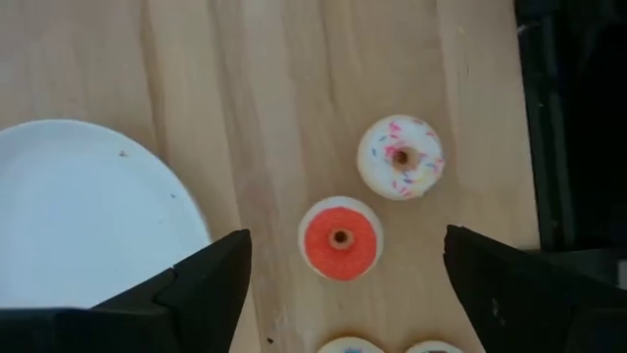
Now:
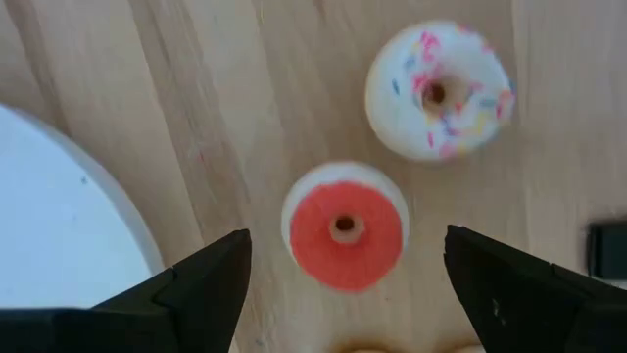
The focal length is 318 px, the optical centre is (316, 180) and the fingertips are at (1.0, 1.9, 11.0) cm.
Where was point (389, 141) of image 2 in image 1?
[370, 185]
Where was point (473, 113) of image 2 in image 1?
[422, 170]
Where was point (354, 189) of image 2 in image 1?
[347, 212]
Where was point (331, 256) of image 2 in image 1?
[330, 257]
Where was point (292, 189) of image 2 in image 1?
[307, 213]
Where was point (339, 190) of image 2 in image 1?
[337, 212]
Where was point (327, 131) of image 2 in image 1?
[334, 181]
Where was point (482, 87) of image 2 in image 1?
[427, 156]
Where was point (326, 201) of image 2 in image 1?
[329, 219]
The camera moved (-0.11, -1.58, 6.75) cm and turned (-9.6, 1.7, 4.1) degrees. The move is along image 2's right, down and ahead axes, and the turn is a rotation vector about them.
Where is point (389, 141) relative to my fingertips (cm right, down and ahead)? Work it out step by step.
In image 1: (370, 185)
Lens distortion: small
Corrected for the turn = (370, 185) rotated by (9.6, -1.7, -4.1) degrees = (359, 128)
Disparity in x = 359 - 389 = -30 px
Pixels from centre = 359 - 316 = 43 px
Depth = (focal length * move right - pixels from centre * move ahead) / disparity = (318 * (-0.11) - 43 * 6.75) / (-30) = (-34.98 - 290.25) / (-30) = -325.23 / (-30) = 10.8 cm
Right of the camera = (x - centre x) * depth / focal length = (389 - 316) * 10.8 / 318 = 2.5 cm
Down from the camera = (y - centre y) * depth / focal length = (141 - 180) * 10.8 / 318 = -1.3 cm
From the fingertips = (right, down, depth) - fingertips = (2.5, -1.3, 10.8) - (1.0, 1.9, 11.0) = (1.5, -3.2, -0.2) cm
Between the fingers? no
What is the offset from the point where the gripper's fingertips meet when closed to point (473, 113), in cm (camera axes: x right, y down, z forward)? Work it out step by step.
In image 1: (422, 170)
Lens distortion: small
Corrected for the turn = (422, 170) rotated by (9.6, -1.7, -4.1) degrees = (411, 109)
Disparity in x = 411 - 473 = -62 px
Pixels from centre = 411 - 316 = 95 px
Depth = (focal length * move right - pixels from centre * move ahead) / disparity = (318 * (-0.11) - 95 * 6.75) / (-62) = (-34.98 - 641.25) / (-62) = -676.23 / (-62) = 10.9 cm
Right of the camera = (x - centre x) * depth / focal length = (473 - 316) * 10.9 / 318 = 5.4 cm
Down from the camera = (y - centre y) * depth / focal length = (113 - 180) * 10.9 / 318 = -2.3 cm
From the fingertips = (right, down, depth) - fingertips = (5.4, -2.3, 10.9) - (1.0, 1.9, 11.0) = (4.4, -4.2, -0.1) cm
Between the fingers? no
